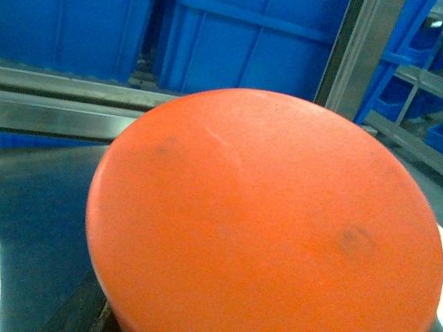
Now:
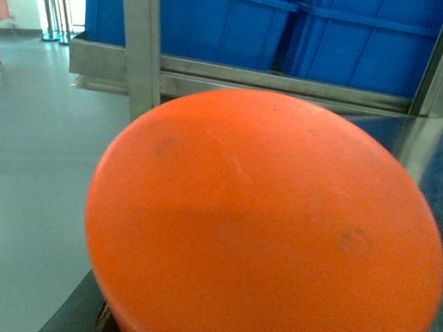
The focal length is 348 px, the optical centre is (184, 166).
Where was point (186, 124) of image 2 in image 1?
moved
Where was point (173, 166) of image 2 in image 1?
moved
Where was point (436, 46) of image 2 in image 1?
[332, 57]
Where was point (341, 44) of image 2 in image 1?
[221, 46]
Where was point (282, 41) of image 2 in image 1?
[149, 36]
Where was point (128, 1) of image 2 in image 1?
out of view
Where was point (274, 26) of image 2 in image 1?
[132, 16]
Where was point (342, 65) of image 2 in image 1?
[225, 74]
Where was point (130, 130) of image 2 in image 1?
moved
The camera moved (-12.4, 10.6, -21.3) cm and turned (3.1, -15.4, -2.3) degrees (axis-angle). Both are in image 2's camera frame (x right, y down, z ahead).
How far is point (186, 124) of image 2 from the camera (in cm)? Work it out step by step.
In image 1: it moved, so can't triangulate
Estimated depth ≈ 7.8 cm
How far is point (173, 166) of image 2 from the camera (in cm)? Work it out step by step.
In image 1: it moved, so can't triangulate
Estimated depth ≈ 7.1 cm
